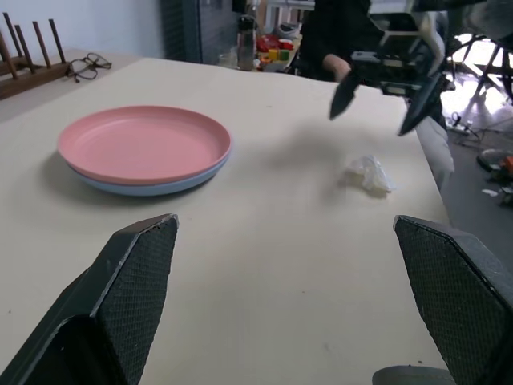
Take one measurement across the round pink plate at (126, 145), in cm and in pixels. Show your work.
True size ≈ 18.5 cm
Opposite edges: (58, 145), (230, 145)
Size in the image = 230 - 58 = 172 px
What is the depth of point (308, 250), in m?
0.275
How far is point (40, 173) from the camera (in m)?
0.346
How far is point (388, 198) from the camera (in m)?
0.348
